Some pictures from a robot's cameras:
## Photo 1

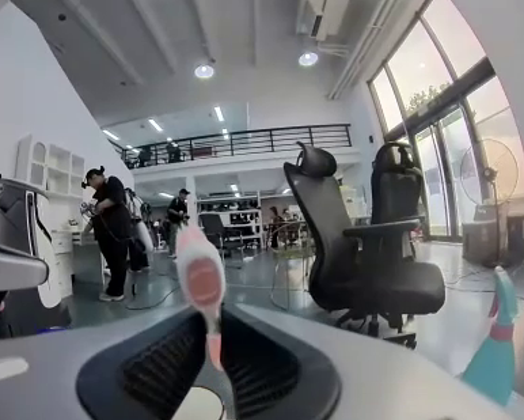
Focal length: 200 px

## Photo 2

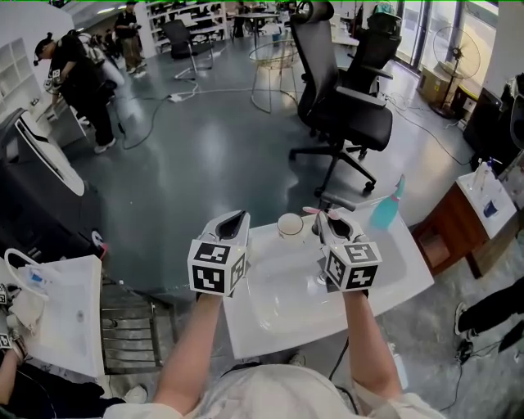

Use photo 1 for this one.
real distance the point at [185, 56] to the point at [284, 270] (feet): 20.8
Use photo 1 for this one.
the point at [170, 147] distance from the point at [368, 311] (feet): 21.7
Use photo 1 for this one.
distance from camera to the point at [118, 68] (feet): 14.5
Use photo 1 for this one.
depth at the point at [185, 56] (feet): 16.2
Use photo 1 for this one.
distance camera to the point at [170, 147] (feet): 19.4
